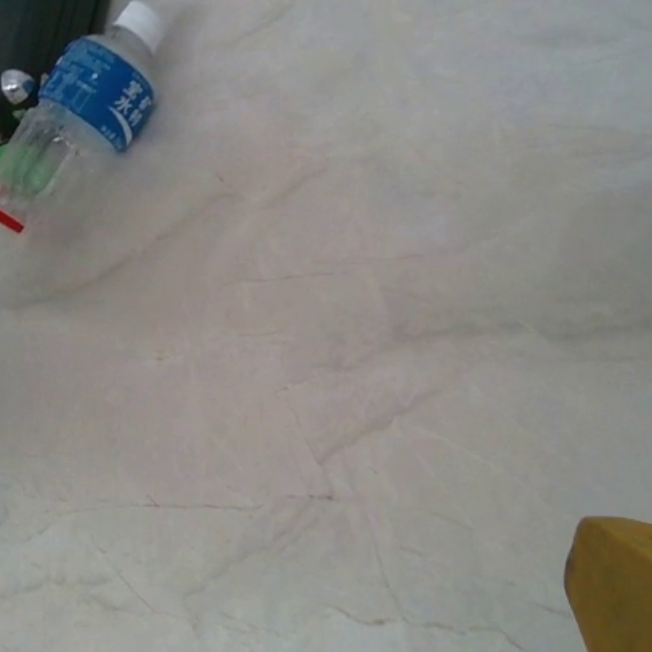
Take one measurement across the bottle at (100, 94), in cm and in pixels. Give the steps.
Physical size ≈ 17.1 cm
Edges: (20, 220), (153, 11)
Apparent size = √((153 − 20)² + (220 − 11)²) = 248 px
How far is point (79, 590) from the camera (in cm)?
33.1
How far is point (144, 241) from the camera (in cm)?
39.4
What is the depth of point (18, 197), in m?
0.41
